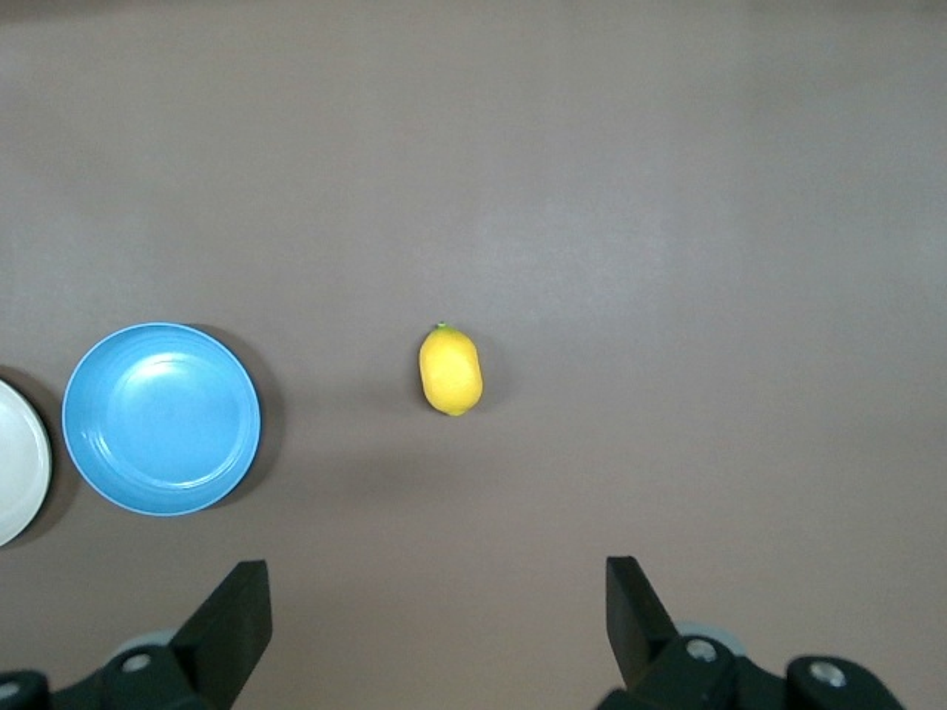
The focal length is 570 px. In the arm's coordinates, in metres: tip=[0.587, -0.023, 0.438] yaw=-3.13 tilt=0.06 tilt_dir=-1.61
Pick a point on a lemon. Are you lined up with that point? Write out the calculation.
Lemon: at (452, 377)
Spot straight below the gripper: (460, 398)
Error right in the picture ≈ -0.008 m
Error up in the picture ≈ 0.021 m
Picture right, in the arm's axes = (cos(yaw), sin(yaw)) = (cos(-3.13), sin(-3.13)) = (-1.000, -0.012)
Picture up, in the arm's axes = (-sin(yaw), cos(yaw)) = (0.012, -1.000)
Move = error right × picture right + error up × picture up = -0.008 × (-1.000, -0.012) + 0.021 × (0.012, -1.000) = (0.008, -0.021) m
Goal = tip + move = (0.587, -0.023) + (0.008, -0.021) = (0.595, -0.044) m
Length of the move = √(0.008² + (-0.021)²) = 0.022 m
Lined up (within 0.02 m)? 0.022 ≥ 0.02, so no
